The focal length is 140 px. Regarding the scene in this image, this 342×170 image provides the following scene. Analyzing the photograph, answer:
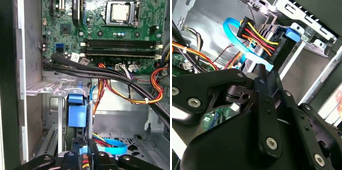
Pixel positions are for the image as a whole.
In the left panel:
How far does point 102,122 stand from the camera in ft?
1.099

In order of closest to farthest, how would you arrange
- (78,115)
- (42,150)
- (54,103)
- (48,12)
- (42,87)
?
1. (78,115)
2. (42,87)
3. (42,150)
4. (48,12)
5. (54,103)

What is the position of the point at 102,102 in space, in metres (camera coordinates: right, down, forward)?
(0.040, 0.041, 0.328)

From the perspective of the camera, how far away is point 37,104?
0.277 m

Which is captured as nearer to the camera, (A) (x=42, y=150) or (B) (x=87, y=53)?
(A) (x=42, y=150)

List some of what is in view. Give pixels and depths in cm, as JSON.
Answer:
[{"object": "disk", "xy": [77, 114], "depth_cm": 16.8}, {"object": "motherboard", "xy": [110, 32], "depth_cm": 28.9}]

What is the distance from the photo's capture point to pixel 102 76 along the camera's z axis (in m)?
0.236

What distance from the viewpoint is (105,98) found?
0.327 metres

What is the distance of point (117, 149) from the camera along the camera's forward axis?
19.9 centimetres

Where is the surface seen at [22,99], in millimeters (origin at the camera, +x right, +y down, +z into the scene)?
(-70, 16, 152)

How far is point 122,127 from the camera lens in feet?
1.109

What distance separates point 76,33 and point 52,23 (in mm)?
53

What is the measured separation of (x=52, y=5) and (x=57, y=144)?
0.272 metres

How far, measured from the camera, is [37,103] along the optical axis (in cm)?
28.3

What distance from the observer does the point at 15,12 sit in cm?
13.7

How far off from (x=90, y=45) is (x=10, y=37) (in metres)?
0.174

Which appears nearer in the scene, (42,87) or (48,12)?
(42,87)
